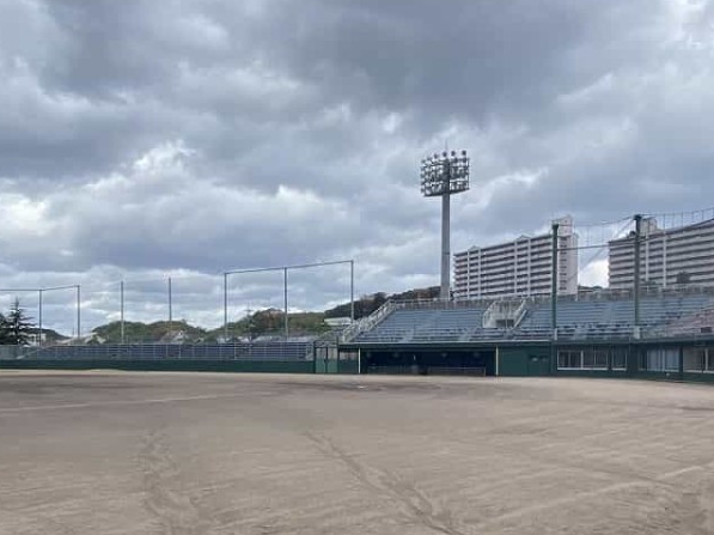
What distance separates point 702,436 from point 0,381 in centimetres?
4059

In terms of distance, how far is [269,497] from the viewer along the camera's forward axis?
325 inches

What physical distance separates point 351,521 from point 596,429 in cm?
985

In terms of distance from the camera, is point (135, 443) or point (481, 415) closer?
point (135, 443)

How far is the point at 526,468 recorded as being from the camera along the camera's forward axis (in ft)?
33.1

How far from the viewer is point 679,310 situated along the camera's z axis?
47.0 metres

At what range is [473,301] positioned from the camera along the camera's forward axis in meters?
64.0

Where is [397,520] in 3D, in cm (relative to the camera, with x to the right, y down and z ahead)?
(44, 273, 712)

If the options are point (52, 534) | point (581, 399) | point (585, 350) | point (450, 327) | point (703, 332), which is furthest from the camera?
point (450, 327)

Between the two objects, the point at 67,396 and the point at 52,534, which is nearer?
the point at 52,534

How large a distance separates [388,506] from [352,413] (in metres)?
11.7

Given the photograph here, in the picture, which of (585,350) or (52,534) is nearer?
(52,534)

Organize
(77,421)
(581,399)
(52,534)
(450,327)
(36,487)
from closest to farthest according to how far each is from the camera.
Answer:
(52,534) < (36,487) < (77,421) < (581,399) < (450,327)

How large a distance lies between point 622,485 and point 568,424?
24.6 feet

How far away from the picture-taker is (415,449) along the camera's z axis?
40.0 feet

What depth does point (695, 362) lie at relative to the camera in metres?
39.8

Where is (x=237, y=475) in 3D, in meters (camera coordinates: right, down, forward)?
(-1.72, 3.03, 9.71)

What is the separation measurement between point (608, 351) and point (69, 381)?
3476 centimetres

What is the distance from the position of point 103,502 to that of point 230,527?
81.9 inches

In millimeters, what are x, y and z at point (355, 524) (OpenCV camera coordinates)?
(-10, 2708, 6938)

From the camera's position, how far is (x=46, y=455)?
11670mm

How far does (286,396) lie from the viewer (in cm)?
2682

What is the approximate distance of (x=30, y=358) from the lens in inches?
2901
